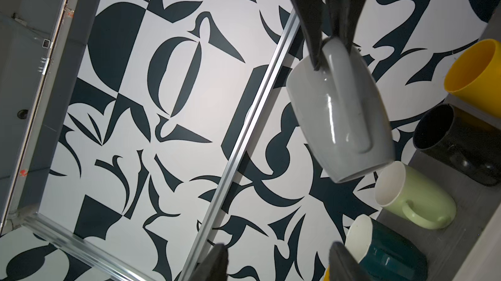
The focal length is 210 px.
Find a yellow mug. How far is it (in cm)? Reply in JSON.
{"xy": [496, 78], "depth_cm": 28.0}
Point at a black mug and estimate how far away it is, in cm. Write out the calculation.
Pixel: (457, 138)
Edges: (452, 167), (477, 118)
Size in pixels = √((477 - 452)² + (167 - 118)²) = 55 px
Physical size ≈ 8.1 cm
Depth = focal length × physical size / size in pixels = 210 × 8.1 / 55 = 30.9 cm
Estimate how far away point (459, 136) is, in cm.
29.7
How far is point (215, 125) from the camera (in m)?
0.60
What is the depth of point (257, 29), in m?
0.56
